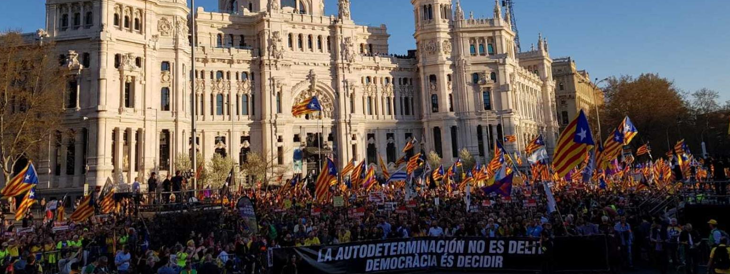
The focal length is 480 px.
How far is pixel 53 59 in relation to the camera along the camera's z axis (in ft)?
154

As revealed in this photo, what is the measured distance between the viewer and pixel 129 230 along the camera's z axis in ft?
62.0

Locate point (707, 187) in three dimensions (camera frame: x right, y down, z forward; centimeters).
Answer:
(1718, 253, 2373)

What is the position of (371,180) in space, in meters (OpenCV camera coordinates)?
(0.44, 3.05, 33.66)

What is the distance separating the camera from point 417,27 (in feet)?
224

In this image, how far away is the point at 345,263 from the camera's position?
16.1 metres

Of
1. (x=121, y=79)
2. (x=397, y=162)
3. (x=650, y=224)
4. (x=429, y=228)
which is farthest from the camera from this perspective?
(x=121, y=79)

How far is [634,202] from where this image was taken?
2309 centimetres

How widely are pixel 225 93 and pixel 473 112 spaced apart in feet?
107

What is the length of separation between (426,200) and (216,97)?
3614 cm

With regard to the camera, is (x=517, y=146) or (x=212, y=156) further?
(x=517, y=146)

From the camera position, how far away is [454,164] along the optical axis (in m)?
49.4

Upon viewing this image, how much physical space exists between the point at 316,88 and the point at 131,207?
35.6 meters

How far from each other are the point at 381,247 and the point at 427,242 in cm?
170

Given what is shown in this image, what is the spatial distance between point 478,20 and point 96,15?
4731 cm

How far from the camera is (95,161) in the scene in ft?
148

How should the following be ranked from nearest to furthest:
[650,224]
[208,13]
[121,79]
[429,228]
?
[650,224]
[429,228]
[121,79]
[208,13]

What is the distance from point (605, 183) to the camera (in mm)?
35629

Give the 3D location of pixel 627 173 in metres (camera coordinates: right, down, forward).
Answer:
(18.78, 2.63, 34.03)

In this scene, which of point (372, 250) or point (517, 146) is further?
point (517, 146)

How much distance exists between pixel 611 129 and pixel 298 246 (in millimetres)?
75759

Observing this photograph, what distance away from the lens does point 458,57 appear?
2604 inches

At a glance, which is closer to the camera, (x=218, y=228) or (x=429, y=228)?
(x=429, y=228)
